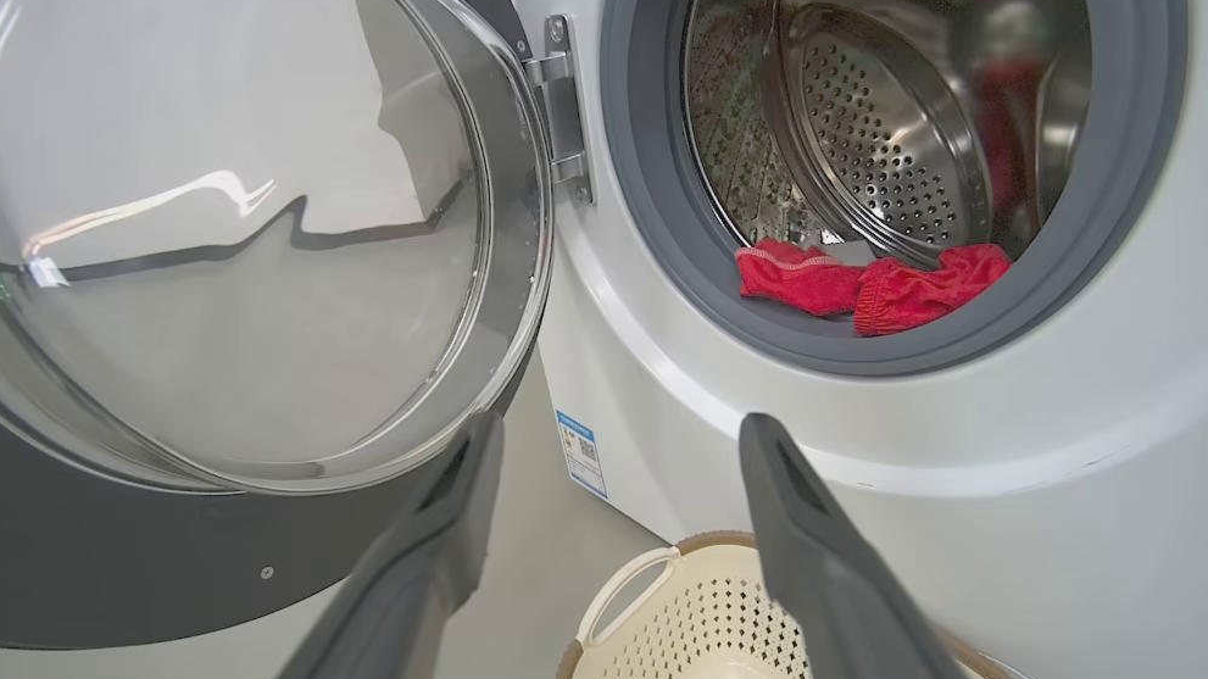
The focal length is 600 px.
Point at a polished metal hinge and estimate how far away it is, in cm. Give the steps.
Pixel: (551, 70)
Edges: (545, 21), (564, 183)
Apparent size = sqrt((564 - 545)^2 + (183 - 21)^2) = 163 px
True size: about 11.9 cm
Distance from the camera = focal length * true size / apparent size = 600 * 11.9 / 163 = 43.8 cm
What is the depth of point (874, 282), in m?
0.383
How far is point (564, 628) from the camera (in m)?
0.577
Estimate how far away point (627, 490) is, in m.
0.644
